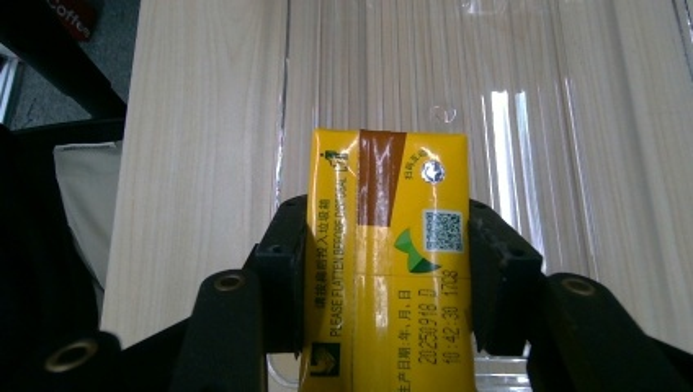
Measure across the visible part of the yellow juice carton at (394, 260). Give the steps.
True size ≈ 3.3 cm
Edges: (306, 260), (468, 260)
Size in the image = 468 − 306 = 162 px
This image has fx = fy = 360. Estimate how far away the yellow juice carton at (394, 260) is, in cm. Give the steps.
Depth = focal length × true size ÷ size in the image = 360 × 3.3 ÷ 162 = 7.3 cm
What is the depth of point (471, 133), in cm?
20.9
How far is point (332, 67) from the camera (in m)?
0.225
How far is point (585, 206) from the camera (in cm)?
19.5
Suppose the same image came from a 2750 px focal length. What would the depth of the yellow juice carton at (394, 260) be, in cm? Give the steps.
Depth = focal length × true size ÷ size in the image = 2750 × 3.3 ÷ 162 = 56.0 cm
